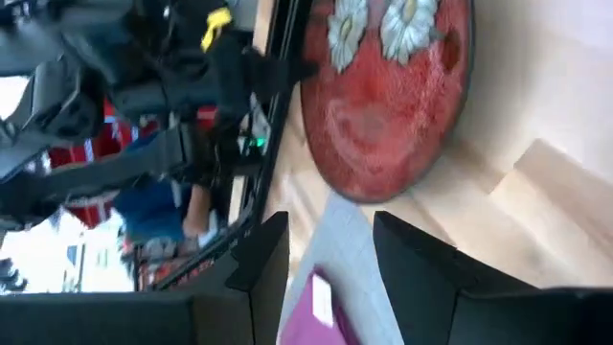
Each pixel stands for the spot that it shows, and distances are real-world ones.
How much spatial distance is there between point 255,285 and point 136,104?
0.299 metres

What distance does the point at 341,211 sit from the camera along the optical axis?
339 mm

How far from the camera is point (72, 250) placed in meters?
3.153

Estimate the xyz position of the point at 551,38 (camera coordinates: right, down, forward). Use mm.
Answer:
(120, -66, 150)

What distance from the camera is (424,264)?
0.070 meters

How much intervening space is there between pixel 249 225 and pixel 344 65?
1.250 ft

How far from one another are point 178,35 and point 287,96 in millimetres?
160

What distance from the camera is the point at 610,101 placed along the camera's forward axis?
0.133 metres

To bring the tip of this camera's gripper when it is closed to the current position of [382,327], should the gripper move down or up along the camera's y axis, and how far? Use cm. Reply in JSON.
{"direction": "down", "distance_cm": 12.7}

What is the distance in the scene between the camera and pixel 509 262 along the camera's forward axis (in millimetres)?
179

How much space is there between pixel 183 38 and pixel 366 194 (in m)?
0.230

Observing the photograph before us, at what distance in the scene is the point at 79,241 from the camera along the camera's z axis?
3183 millimetres

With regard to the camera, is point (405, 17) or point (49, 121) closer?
point (405, 17)

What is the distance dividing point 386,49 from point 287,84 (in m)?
0.116

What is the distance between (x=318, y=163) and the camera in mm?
326

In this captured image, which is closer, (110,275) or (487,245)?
(487,245)

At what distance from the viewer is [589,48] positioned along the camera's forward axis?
137 millimetres

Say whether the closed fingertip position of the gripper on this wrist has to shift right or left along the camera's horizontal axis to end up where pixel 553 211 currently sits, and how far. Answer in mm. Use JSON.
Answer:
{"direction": "right", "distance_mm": 116}

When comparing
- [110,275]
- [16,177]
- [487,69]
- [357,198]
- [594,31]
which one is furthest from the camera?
[110,275]

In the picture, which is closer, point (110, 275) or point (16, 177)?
point (16, 177)

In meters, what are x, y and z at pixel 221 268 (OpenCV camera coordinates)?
(-0.017, 0.020, 0.065)

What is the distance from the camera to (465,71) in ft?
0.545

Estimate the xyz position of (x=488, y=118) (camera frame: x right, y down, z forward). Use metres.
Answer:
(0.108, -0.033, 0.182)

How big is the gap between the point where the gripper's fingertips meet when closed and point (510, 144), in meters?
0.127

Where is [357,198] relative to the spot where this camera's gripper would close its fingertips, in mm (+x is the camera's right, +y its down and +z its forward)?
(35, 3, 156)

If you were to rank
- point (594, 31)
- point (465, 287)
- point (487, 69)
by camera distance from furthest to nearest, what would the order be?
point (487, 69), point (594, 31), point (465, 287)

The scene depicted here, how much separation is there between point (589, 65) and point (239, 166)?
16.24 inches
